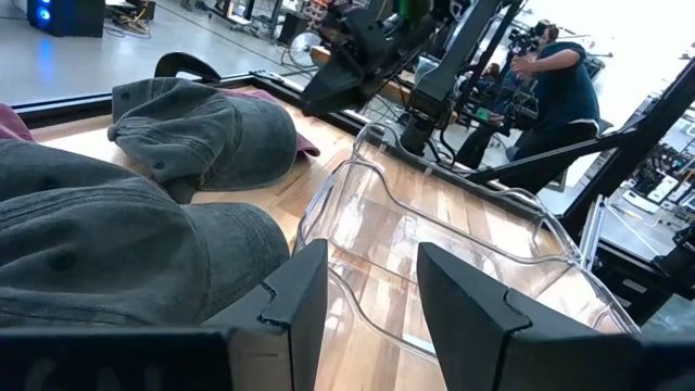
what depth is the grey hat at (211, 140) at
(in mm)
366 millimeters

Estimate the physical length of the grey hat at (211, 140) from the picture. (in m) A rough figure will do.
0.21 meters

